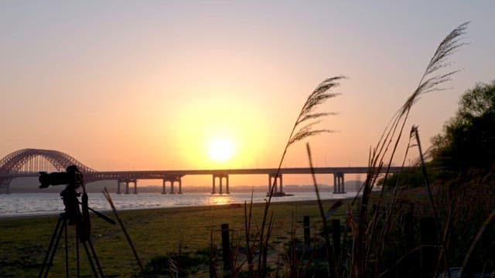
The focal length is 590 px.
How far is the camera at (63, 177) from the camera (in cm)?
254.7
